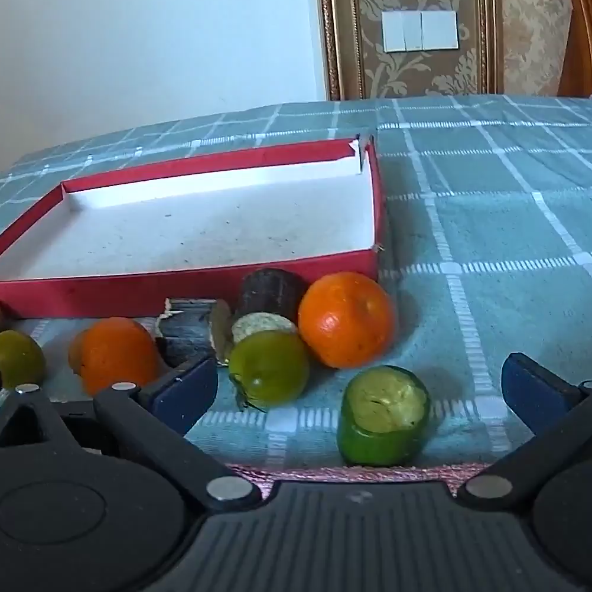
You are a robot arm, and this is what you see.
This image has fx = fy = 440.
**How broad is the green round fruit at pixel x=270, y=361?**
~3.2 centimetres

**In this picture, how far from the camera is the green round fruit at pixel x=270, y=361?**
~16.7 centimetres

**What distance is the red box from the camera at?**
~31.2 centimetres

